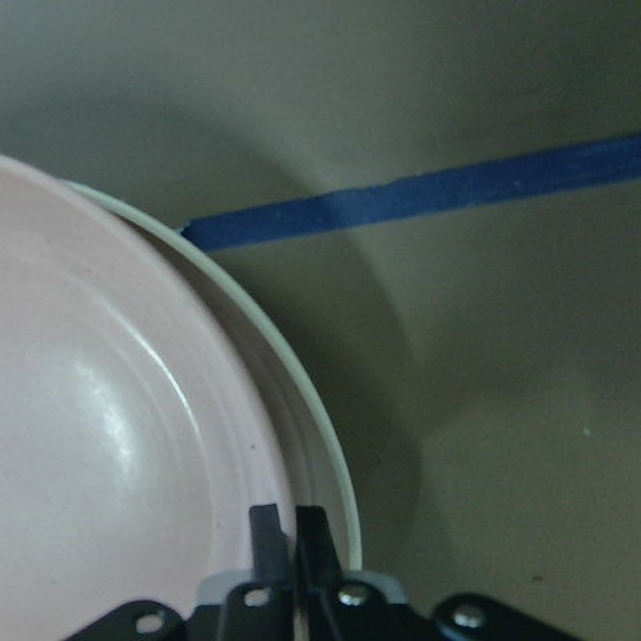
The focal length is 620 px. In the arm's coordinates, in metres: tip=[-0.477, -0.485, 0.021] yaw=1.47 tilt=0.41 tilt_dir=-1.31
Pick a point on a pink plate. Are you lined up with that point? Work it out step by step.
Pink plate: at (43, 444)
Going straight down, the gripper lands at: (317, 489)
Error right in the image ≈ -0.071 m
Error up in the image ≈ 0.019 m
Image right, in the arm's axes = (cos(yaw), sin(yaw)) = (cos(1.47), sin(1.47)) = (0.101, 0.995)
Image up, in the arm's axes = (-sin(yaw), cos(yaw)) = (-0.995, 0.101)
Move = error right × image right + error up × image up = -0.071 × (0.101, 0.995) + 0.019 × (-0.995, 0.101) = (-0.026, -0.069) m
Goal = tip + move = (-0.477, -0.485) + (-0.026, -0.069) = (-0.503, -0.554) m
Distance to move = √((-0.026)² + (-0.069)²) = 0.074 m
Lined up (within 0.02 m)? 0.074 ≥ 0.02, so no
